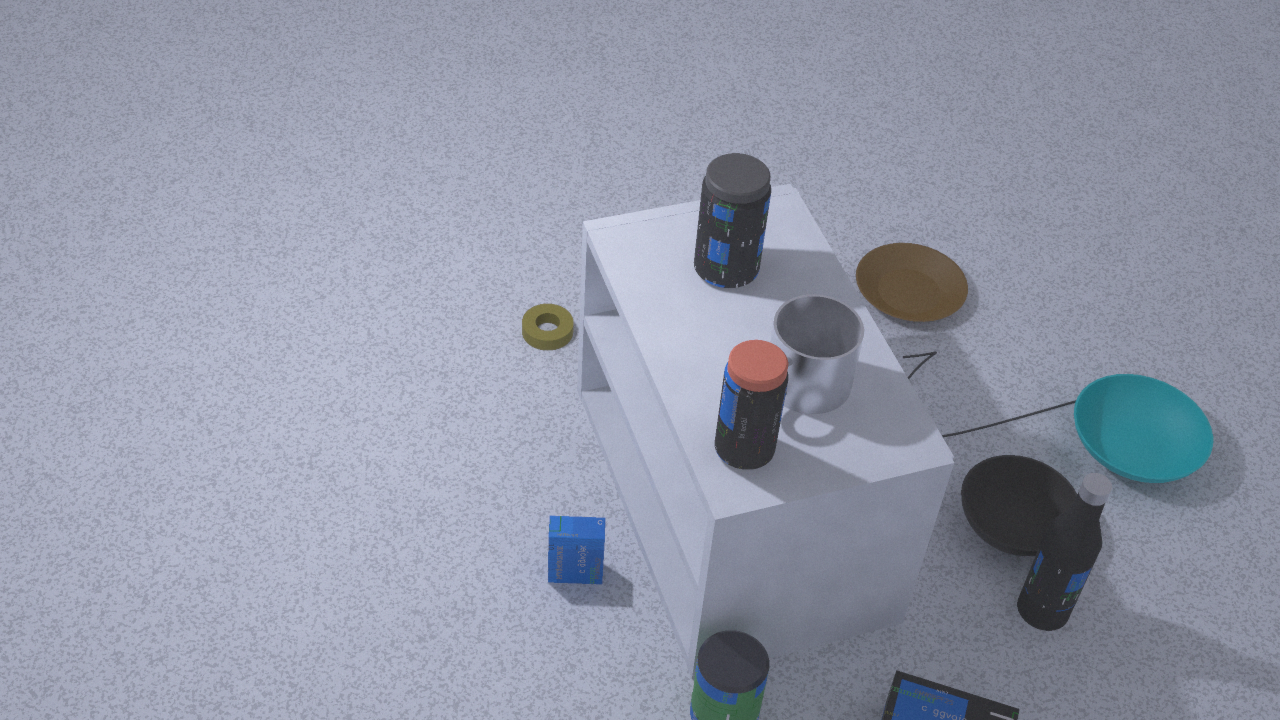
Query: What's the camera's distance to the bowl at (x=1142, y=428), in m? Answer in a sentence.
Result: The depth is 1.96 metres.
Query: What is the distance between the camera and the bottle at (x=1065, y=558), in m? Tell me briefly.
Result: Looks like 1.65 metres.
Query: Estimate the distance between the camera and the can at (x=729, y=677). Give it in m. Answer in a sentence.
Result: The depth is 1.56 metres.
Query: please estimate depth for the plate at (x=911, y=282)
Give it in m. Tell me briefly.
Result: 2.12 metres, roughly.
